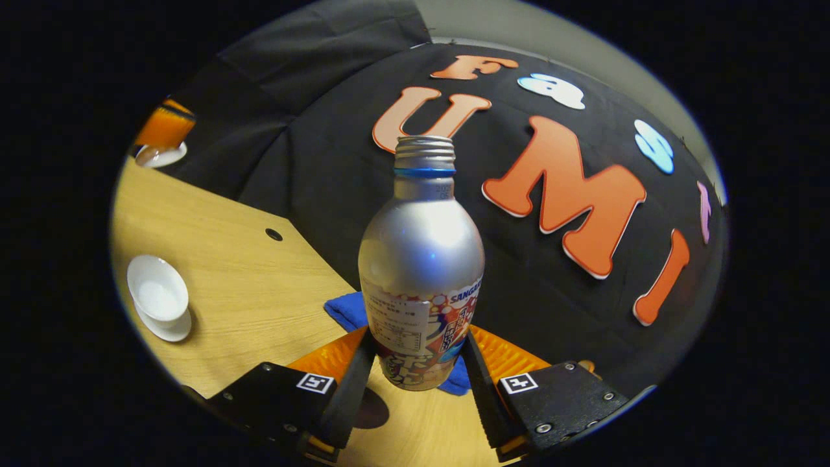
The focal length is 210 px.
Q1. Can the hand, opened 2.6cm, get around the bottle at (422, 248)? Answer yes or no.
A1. no

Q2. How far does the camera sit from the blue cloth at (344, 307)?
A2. 30.8cm

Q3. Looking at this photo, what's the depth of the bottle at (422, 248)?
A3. 7.6cm

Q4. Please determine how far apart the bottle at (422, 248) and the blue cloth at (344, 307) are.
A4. 28.9cm

